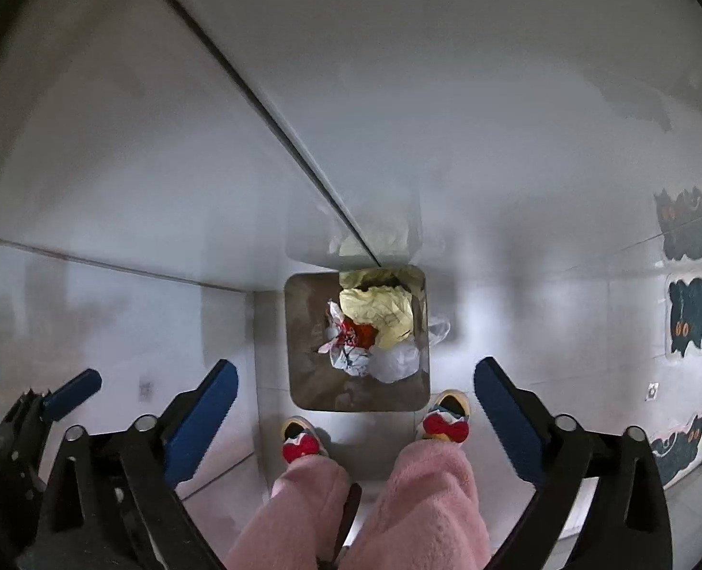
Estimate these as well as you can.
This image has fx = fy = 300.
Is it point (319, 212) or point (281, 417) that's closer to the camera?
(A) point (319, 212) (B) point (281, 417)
A
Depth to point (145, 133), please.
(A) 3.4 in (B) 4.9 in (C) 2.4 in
A
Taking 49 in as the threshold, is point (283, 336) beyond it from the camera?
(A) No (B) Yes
A
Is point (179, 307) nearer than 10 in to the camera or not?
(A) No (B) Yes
A
